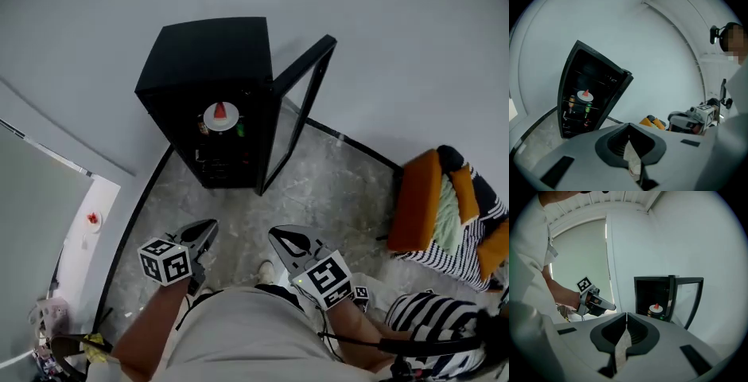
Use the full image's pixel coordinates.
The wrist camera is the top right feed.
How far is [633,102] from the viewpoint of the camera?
47.48 inches

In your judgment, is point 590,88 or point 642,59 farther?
point 642,59

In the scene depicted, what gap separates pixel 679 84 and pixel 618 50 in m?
1.530

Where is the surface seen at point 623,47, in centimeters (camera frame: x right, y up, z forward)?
(-8.3, 80.9, 80.8)

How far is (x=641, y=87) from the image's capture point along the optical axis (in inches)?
43.33

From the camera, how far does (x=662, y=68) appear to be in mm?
989

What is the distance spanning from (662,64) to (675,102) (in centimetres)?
106.3

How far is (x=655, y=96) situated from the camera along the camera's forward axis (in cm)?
120.3

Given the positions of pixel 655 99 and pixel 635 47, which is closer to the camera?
pixel 635 47

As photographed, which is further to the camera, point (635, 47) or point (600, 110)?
point (635, 47)

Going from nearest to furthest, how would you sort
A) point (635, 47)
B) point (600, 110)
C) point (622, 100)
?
point (600, 110)
point (635, 47)
point (622, 100)

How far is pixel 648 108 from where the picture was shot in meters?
1.302

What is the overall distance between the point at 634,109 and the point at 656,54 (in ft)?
3.958

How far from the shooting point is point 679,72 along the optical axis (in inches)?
40.92

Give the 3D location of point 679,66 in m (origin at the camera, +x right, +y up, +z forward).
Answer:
(1.165, 0.662, 0.986)

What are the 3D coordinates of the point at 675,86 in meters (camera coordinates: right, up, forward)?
(1.110, 0.203, 1.163)

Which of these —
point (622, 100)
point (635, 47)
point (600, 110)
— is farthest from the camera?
point (622, 100)

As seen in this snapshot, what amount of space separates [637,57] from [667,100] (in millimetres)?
1209

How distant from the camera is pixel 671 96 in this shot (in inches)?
48.96

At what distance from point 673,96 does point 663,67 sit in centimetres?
76.5

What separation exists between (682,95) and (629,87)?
1480 mm

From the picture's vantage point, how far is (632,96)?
1156 mm

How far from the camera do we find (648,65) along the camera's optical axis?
0.949m
